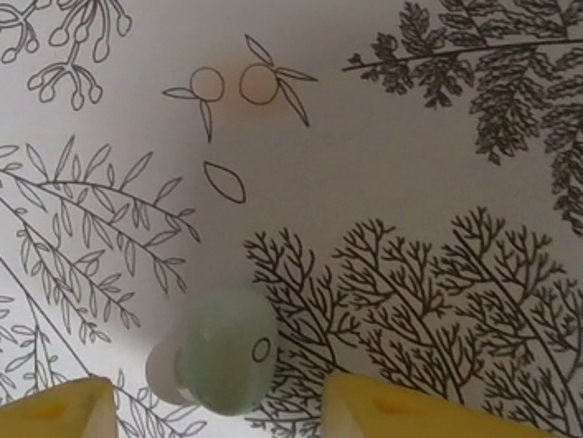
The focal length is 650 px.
What's farther from the viewpoint: the surface at (418, 50) or the surface at (5, 238)? Return JSON.
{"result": "surface at (5, 238)"}
Given the surface at (111, 288) and the surface at (431, 32), return the one closer to the camera. Return JSON.
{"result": "surface at (431, 32)"}
How far off is the pale rounded earbud at (213, 352) from whoever took this picture? (in inches) Return JSON.
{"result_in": 4}
Estimate the distance from the camera to the surface at (431, 128). (in inches) Return JSON.
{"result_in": 4}
What is the depth value of the surface at (258, 195)? (in inches) Return JSON.
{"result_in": 4}
Estimate how far from the lens the surface at (265, 237) is. (in inches) Return JSON.
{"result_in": 4}
